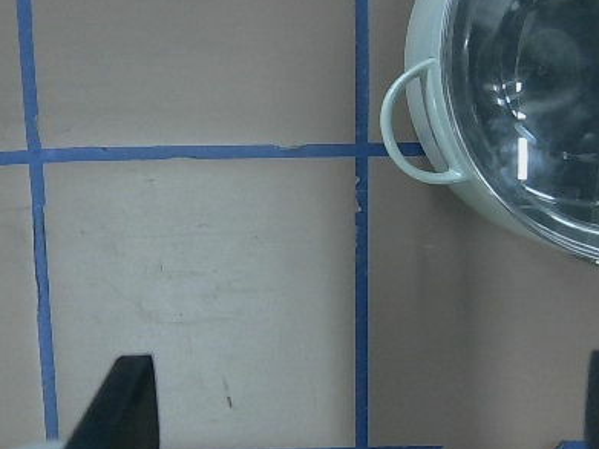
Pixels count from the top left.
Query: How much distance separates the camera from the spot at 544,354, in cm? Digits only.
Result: 54.6
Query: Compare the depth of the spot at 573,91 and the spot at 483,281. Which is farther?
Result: spot at 483,281
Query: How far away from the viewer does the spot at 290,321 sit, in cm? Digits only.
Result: 54.1
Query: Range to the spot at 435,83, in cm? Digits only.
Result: 39.6
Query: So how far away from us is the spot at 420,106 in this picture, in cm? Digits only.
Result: 43.9
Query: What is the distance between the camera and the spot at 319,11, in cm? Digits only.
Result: 50.3
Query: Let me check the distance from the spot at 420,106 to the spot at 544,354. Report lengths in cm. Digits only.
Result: 23.2
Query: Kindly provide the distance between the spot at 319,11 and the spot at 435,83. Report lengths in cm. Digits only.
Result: 14.3
